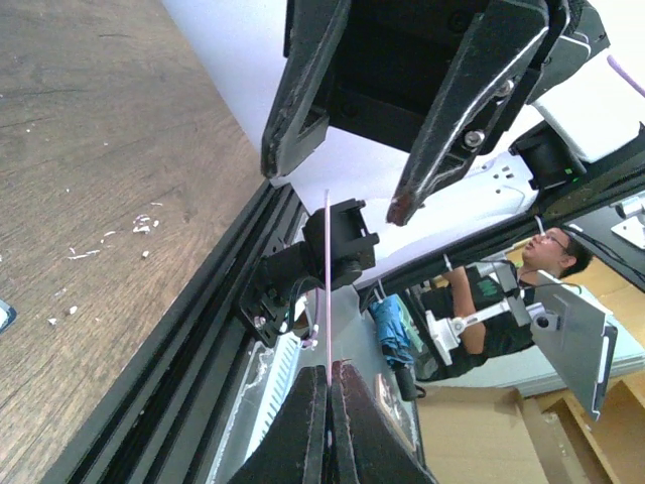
Of the two, pixel (564, 410) and pixel (403, 18), which one is farther back?
Pixel (564, 410).
What's the distance from my viewpoint to pixel (33, 374)? No need to be exact.
0.22 meters.
In this picture, how far from the camera is pixel (201, 137)? No need to be exact.
0.53 meters.
Distance from camera to pixel (538, 429): does it exceed 1.5 meters? Reply YES or NO.
YES.
How much extra distance from the camera does pixel (627, 151) have compared with pixel (445, 18)? No need to be exact.
0.24 meters.
